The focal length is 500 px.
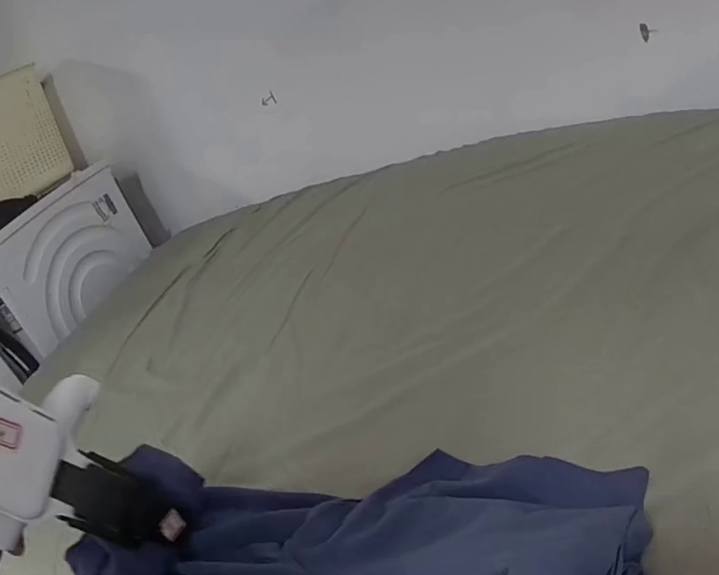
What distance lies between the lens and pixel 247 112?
143.4cm

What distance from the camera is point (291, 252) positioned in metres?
0.900

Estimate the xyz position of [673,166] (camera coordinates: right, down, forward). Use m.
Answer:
(0.446, -0.199, 0.628)

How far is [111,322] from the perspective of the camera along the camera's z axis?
3.560 feet

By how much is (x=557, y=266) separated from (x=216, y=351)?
18.18 inches

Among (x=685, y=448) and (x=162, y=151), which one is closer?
(x=685, y=448)

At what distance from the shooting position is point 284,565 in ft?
0.979

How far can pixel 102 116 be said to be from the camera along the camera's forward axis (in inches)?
64.31

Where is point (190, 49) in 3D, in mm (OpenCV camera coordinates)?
(-537, -712, 1387)

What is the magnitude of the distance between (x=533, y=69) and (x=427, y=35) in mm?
270

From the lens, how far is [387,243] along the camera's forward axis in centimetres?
75.8

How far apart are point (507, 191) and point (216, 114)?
1055 millimetres

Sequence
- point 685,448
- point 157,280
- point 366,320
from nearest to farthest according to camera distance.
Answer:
point 685,448 < point 366,320 < point 157,280

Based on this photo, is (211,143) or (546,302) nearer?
(546,302)

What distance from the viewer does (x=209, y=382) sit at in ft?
2.045

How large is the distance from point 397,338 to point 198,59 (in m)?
1.270

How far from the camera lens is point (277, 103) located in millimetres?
1384

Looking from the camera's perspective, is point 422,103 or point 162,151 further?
point 162,151

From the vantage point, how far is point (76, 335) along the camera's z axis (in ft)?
3.842

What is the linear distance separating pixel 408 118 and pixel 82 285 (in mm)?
1051

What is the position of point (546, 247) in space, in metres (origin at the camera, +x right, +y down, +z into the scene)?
(0.215, -0.051, 0.554)

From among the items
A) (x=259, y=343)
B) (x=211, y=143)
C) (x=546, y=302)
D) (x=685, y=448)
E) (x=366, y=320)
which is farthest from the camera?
(x=211, y=143)

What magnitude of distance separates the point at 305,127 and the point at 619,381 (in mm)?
1226
